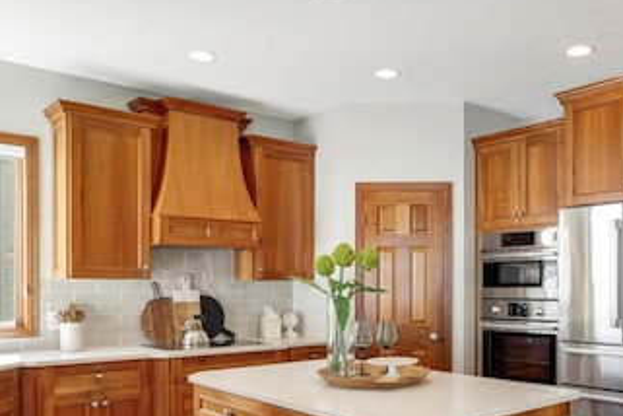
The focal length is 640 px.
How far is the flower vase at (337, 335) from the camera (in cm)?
267.2
